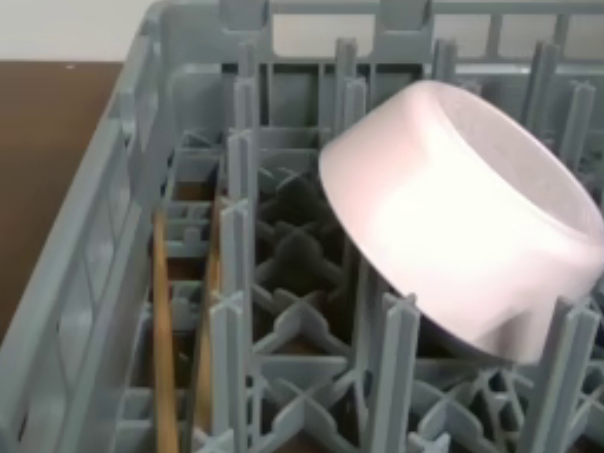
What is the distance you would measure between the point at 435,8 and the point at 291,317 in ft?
0.74

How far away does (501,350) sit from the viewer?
28.0cm

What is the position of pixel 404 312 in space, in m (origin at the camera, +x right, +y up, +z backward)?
(0.030, -0.025, -0.237)

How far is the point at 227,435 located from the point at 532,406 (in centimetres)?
12.0

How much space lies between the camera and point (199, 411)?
0.30 meters

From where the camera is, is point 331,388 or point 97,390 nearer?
point 97,390

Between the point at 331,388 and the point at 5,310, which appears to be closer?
the point at 331,388

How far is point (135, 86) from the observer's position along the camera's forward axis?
0.35 meters

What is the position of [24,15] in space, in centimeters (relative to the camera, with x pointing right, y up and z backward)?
(-22.8, 17.3, -60.0)

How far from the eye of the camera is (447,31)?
48.7cm

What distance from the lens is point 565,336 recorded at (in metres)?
0.24

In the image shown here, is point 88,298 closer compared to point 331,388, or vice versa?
point 88,298

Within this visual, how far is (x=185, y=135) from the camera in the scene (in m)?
0.48

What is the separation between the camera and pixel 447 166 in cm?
27.3

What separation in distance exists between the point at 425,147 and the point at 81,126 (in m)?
0.32

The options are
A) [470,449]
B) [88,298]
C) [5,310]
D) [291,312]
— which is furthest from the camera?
[5,310]

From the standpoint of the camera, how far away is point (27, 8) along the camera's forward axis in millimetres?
597

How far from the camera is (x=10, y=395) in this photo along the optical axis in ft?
0.64

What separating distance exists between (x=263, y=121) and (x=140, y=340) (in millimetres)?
203

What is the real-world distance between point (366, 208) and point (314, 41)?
0.806 ft

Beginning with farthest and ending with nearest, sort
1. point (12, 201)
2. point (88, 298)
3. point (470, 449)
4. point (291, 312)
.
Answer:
point (12, 201) > point (291, 312) > point (470, 449) > point (88, 298)

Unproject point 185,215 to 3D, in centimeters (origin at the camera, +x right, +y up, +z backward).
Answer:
(-6.4, 0.6, -41.6)

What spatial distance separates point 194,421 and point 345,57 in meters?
0.26
